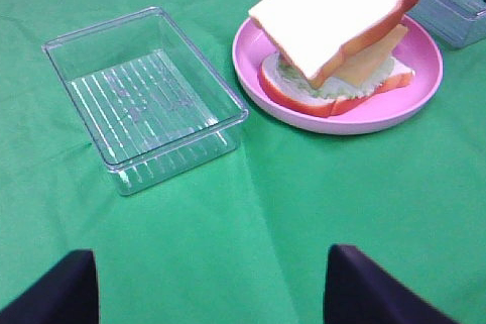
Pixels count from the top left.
Is the bread slice located at <344, 2> inside 20 cm of the manipulator's finger tips?
Answer: No
